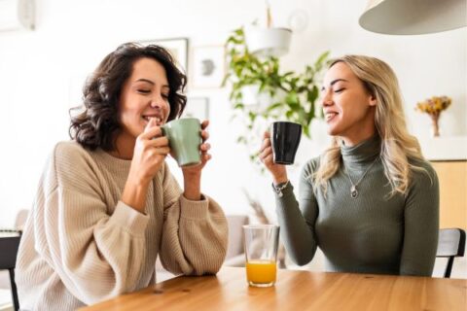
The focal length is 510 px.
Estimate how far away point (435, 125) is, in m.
3.00
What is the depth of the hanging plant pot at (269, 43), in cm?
323.2
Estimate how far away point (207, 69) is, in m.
3.66
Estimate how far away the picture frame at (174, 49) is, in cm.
370.7
